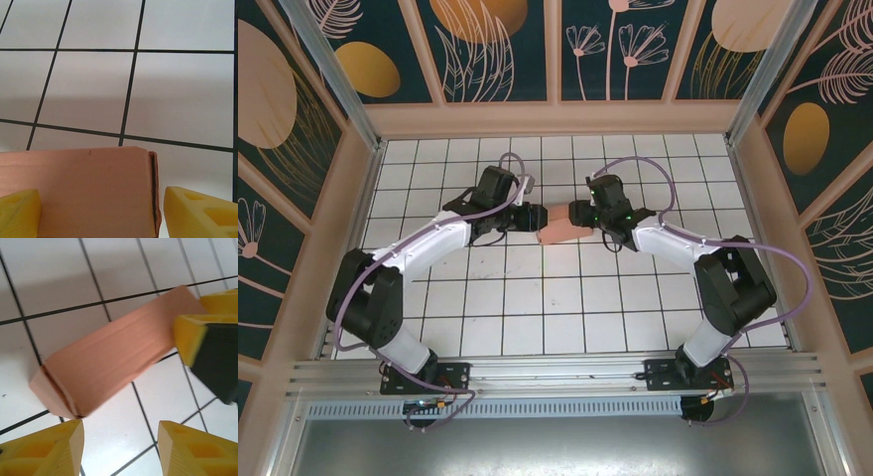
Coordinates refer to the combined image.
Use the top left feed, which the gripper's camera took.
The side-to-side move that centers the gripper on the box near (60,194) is 0.018 m to the left.
